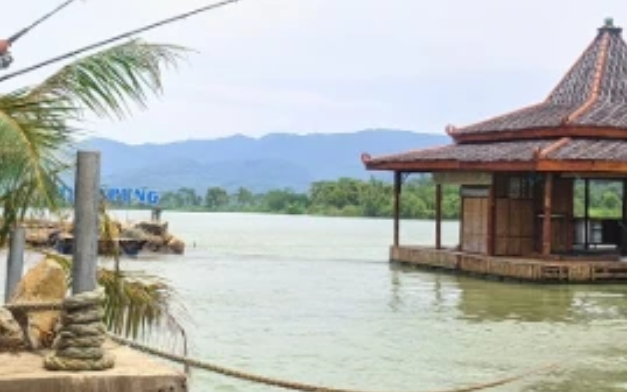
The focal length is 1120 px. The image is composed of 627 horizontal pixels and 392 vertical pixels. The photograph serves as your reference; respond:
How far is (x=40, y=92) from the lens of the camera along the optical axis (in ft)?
22.3

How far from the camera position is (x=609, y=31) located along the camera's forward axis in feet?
91.7

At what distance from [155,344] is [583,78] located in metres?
20.5

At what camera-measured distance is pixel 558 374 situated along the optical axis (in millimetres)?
11745

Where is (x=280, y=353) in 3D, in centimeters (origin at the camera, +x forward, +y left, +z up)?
(1326, 39, -185)

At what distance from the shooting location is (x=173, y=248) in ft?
115

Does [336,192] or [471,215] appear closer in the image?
[471,215]

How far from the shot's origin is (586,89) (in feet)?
85.9

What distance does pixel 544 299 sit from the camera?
64.2 ft

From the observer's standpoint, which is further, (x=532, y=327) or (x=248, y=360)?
(x=532, y=327)

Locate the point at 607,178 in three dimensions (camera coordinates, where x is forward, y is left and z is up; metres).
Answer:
(23.44, -6.01, 0.36)

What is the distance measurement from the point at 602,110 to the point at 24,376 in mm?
21413

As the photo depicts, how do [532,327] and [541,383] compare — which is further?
[532,327]

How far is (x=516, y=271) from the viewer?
73.0ft

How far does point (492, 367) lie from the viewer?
40.6 feet

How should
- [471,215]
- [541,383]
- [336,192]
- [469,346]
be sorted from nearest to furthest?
[541,383]
[469,346]
[471,215]
[336,192]

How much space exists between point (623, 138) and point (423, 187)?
48.4 meters

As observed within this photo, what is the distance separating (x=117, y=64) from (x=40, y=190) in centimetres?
87

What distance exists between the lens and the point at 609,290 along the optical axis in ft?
70.8

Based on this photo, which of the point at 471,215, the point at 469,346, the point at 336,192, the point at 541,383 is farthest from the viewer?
the point at 336,192

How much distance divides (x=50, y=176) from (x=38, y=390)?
97.0 inches

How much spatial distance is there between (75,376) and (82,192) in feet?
3.72

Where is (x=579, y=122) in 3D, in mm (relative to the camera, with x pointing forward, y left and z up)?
(23153, -5381, 1494)
